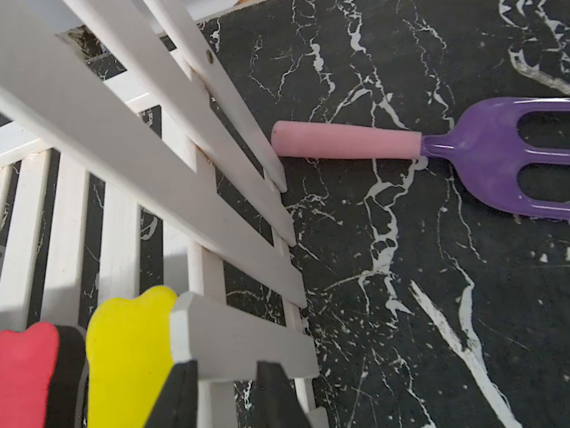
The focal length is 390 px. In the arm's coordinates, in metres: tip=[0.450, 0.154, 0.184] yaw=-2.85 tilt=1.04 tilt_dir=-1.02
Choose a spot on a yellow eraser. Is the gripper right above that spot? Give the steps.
Yellow eraser: at (128, 367)
Spot straight below the gripper: (344, 393)
Error right in the picture ≈ -0.043 m
Error up in the picture ≈ 0.004 m
Picture right, in the arm's axes = (cos(yaw), sin(yaw)) = (cos(-2.85), sin(-2.85)) = (-0.958, -0.287)
Picture up, in the arm's axes = (-sin(yaw), cos(yaw)) = (0.287, -0.958)
Move = error right × picture right + error up × picture up = -0.043 × (-0.958, -0.287) + 0.004 × (0.287, -0.958) = (0.042, 0.009) m
New position = tip + move = (0.450, 0.154) + (0.042, 0.009) = (0.492, 0.163) m
Length of the move = √(0.042² + 0.009²) = 0.043 m
Lined up (within 0.02 m)? 0.043 ≥ 0.02, so no
